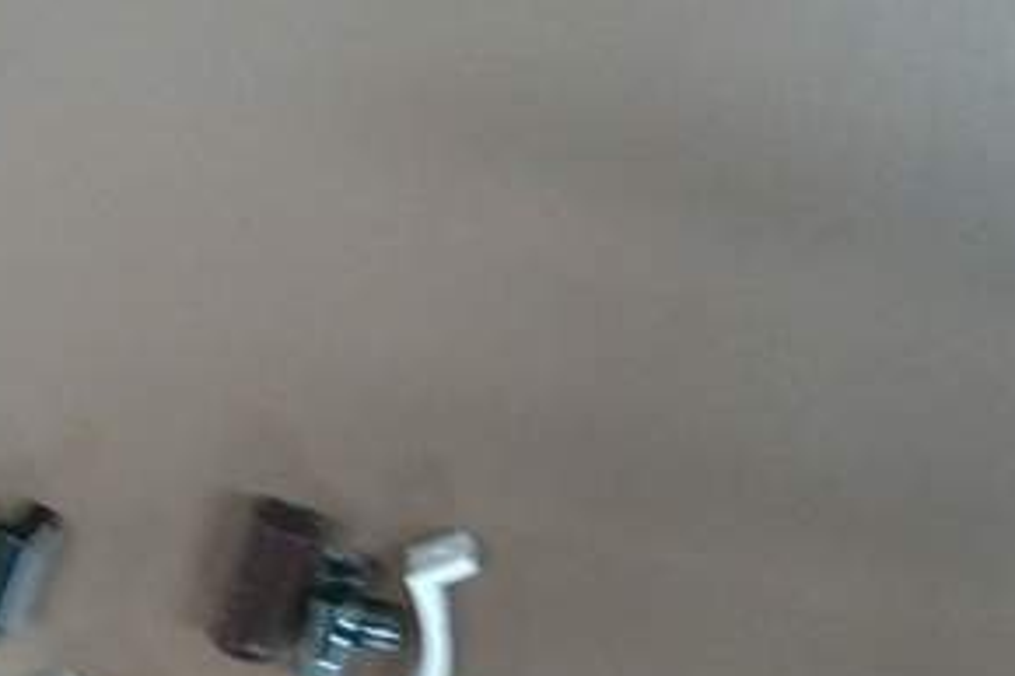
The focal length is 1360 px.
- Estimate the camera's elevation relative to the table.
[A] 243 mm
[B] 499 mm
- B
